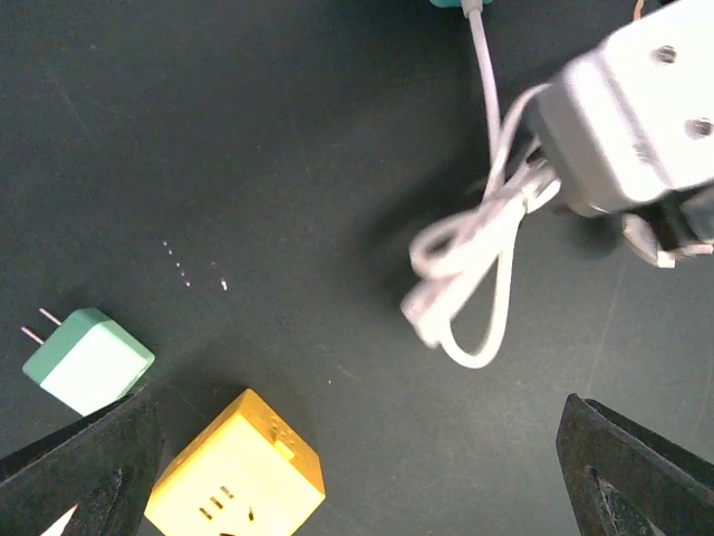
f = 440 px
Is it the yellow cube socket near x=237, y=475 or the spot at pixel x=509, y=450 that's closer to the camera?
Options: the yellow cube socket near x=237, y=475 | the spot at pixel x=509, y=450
the yellow cube socket near x=237, y=475

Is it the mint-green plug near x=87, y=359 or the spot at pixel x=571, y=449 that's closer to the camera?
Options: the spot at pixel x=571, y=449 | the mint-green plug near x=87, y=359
the spot at pixel x=571, y=449

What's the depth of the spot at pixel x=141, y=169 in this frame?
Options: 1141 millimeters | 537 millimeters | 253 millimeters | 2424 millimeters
253 millimeters

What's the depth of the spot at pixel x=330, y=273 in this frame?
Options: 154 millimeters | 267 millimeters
267 millimeters

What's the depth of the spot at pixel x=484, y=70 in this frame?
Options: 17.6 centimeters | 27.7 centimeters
27.7 centimeters

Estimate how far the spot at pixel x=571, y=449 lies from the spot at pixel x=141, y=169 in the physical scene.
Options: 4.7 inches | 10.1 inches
10.1 inches

